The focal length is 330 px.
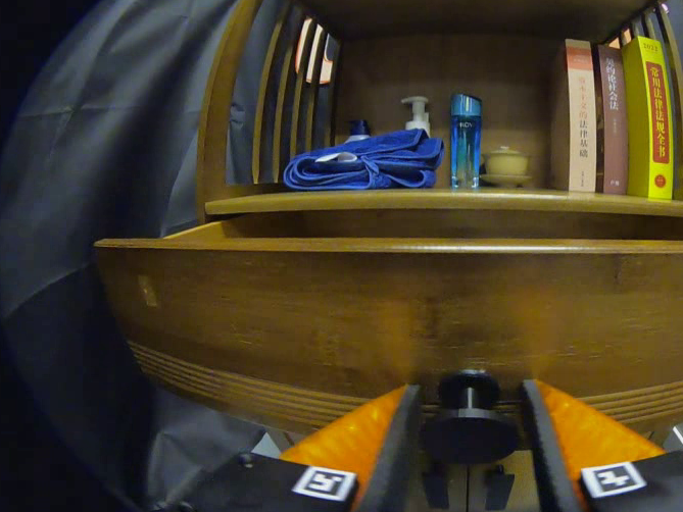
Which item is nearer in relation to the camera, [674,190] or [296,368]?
[296,368]

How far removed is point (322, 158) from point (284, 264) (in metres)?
0.294

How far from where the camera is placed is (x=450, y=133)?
1.821 feet

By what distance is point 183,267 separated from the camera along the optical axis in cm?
18.9

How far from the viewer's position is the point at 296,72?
1.689 feet

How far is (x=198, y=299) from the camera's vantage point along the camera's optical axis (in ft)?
0.624

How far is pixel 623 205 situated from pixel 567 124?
260mm

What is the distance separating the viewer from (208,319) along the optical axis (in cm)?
19.1

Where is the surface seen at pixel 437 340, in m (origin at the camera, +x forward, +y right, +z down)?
(0.142, 0.041, 0.044)

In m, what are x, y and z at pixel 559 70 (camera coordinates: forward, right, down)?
(0.385, 0.321, -0.365)

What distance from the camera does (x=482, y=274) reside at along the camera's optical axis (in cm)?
12.7

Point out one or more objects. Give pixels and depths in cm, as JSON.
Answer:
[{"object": "folded blue towel", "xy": [364, 161], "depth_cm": 39.1}, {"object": "countertop", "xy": [469, 202], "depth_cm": 26.1}]

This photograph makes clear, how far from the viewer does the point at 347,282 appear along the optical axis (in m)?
0.150

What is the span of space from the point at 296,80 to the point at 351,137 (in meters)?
0.174

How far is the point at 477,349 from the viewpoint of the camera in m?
0.136

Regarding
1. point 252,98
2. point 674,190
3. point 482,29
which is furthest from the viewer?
point 252,98

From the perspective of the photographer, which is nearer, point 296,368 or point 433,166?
point 296,368

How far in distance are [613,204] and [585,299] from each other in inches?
7.01
